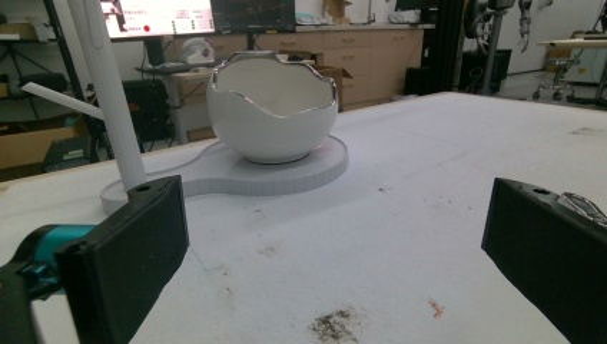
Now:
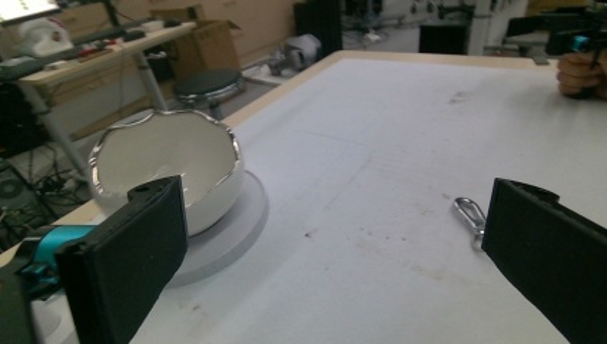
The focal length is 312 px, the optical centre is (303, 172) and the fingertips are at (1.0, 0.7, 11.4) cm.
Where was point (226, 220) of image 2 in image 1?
[303, 161]
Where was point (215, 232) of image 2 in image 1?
[291, 166]
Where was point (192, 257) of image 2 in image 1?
[266, 175]
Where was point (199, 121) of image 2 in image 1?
[307, 73]
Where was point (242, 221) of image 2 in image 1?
[318, 164]
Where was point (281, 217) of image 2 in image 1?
[358, 174]
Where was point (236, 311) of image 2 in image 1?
[294, 221]
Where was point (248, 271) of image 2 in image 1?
[314, 199]
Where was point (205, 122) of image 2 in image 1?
[311, 75]
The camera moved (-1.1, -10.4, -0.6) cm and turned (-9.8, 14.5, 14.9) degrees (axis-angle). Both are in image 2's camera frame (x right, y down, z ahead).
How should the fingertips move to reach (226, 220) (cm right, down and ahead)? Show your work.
In image 1: (303, 161)
Lens distortion: small
Without the rotation = (303, 161) rotated by (9.8, -14.5, -14.9) degrees = (212, 117)
Parallax in y = 117 - 220 = -103 px
Pixels from centre = 117 - 172 = -55 px
Depth = (focal length * move down - pixels from centre * move ahead) / parallax = (312 * (-10.4) - (-55) * (-0.6)) / (-103) = (-3244.8 - 33) / (-103) = -3277.8 / (-103) = 31.8 cm
Right of the camera = (x - centre x) * depth / focal length = (226 - 303) * 31.8 / 312 = -7.8 cm
Down from the camera = (y - centre y) * depth / focal length = (220 - 172) * 31.8 / 312 = 4.9 cm
From the fingertips = (right, down, depth) - fingertips = (-7.8, 4.9, 31.8) - (1.0, 0.7, 11.4) = (-8.8, 4.2, 20.4) cm
Between the fingers? no
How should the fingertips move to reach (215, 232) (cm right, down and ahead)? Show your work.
In image 1: (291, 166)
Lens distortion: small
Without the rotation = (291, 166) rotated by (9.8, -14.5, -14.9) degrees = (201, 125)
Parallax in y = 125 - 232 = -107 px
Pixels from centre = 125 - 172 = -47 px
Depth = (focal length * move down - pixels from centre * move ahead) / parallax = (312 * (-10.4) - (-47) * (-0.6)) / (-107) = (-3244.8 - 28.2) / (-107) = -3273 / (-107) = 30.6 cm
Right of the camera = (x - centre x) * depth / focal length = (215 - 303) * 30.6 / 312 = -8.6 cm
Down from the camera = (y - centre y) * depth / focal length = (232 - 172) * 30.6 / 312 = 5.9 cm
From the fingertips = (right, down, depth) - fingertips = (-8.6, 5.9, 30.6) - (1.0, 0.7, 11.4) = (-9.6, 5.2, 19.2) cm
Between the fingers? no
